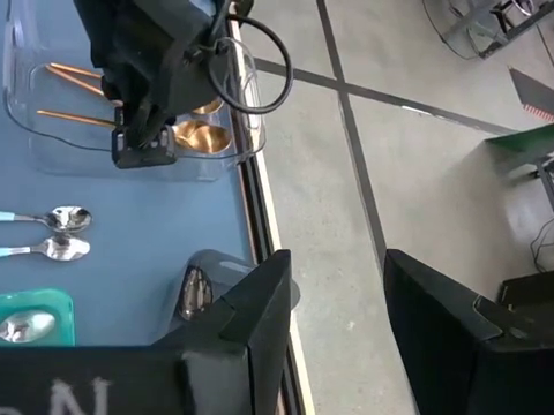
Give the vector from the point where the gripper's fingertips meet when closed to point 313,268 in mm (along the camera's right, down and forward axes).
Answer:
(136, 237, 1473)

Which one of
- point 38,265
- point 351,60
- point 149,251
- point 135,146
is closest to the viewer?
point 135,146

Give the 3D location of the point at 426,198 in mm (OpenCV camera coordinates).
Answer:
(877, -51, 2134)

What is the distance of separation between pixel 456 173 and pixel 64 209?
241.8 cm

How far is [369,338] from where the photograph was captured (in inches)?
63.05

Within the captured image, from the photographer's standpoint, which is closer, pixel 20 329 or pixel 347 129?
pixel 20 329

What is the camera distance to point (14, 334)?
1.200 feet

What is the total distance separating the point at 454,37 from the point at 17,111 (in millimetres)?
3389

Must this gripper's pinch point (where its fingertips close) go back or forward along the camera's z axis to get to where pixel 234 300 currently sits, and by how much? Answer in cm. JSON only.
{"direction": "back", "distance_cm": 3.4}

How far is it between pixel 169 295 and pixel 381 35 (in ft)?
8.32

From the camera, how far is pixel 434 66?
8.865ft

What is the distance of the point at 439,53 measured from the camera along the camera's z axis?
110.41 inches

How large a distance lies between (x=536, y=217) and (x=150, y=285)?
122.79 inches

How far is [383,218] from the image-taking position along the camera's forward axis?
1.89 metres

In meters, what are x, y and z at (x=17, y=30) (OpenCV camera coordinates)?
(-0.302, -0.208, 0.462)

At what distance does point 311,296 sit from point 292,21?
1.49 meters

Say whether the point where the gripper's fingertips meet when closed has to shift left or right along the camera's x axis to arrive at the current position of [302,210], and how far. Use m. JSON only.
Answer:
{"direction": "right", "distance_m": 0.097}

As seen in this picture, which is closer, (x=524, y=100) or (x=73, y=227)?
(x=73, y=227)

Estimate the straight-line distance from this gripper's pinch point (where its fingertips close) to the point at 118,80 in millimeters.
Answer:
318

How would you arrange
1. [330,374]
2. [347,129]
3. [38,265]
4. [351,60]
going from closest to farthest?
1. [38,265]
2. [330,374]
3. [347,129]
4. [351,60]

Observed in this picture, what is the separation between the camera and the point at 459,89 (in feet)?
9.11

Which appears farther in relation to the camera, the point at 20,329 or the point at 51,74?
the point at 51,74

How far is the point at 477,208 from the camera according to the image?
7.750 feet

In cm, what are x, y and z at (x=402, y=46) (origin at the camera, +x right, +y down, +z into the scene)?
(88.4, -113.5, 256.3)

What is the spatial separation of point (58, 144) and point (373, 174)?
170.7 centimetres

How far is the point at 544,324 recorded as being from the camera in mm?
1922

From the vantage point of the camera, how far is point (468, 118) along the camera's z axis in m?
2.70
